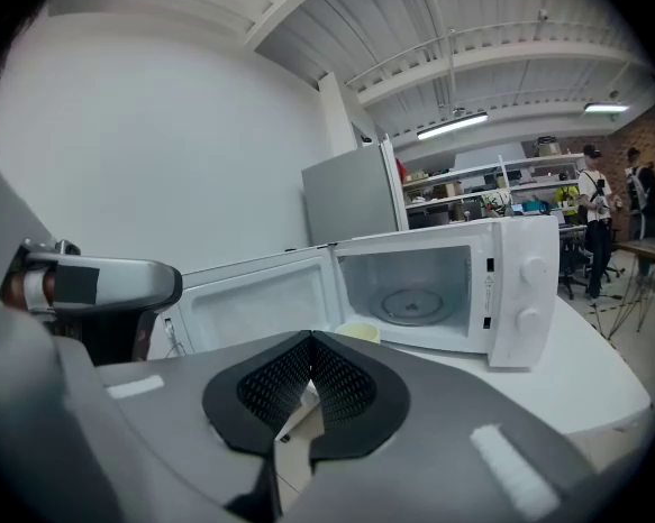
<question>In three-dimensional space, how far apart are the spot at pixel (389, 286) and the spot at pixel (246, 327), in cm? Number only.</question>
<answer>49.6</answer>
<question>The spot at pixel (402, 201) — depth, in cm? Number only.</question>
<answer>73.2</answer>
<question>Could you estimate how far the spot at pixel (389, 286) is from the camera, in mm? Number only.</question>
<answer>598</answer>
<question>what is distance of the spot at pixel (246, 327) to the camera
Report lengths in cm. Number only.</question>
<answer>25.3</answer>
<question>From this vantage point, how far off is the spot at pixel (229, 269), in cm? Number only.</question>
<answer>22.9</answer>
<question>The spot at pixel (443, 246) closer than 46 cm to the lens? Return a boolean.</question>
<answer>true</answer>
